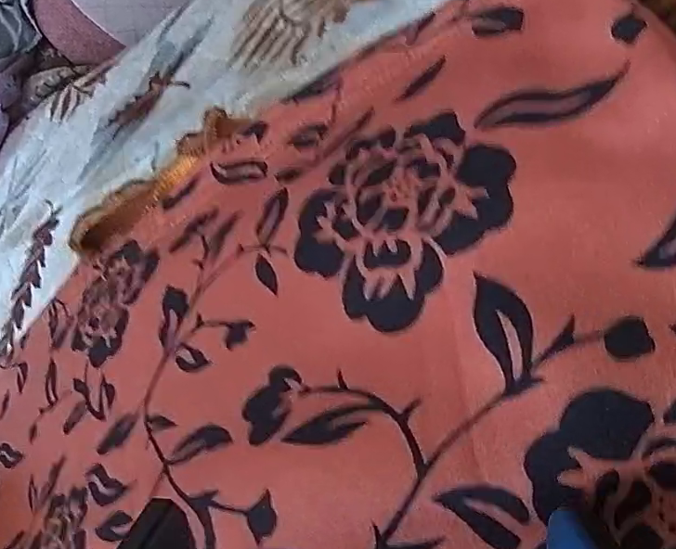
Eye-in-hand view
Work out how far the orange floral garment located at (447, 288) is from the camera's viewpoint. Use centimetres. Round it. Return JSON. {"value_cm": 15}
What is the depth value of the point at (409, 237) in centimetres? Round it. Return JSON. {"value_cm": 17}
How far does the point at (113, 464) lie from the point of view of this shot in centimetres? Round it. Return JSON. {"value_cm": 21}
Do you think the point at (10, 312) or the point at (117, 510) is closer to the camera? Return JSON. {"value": "point at (117, 510)"}
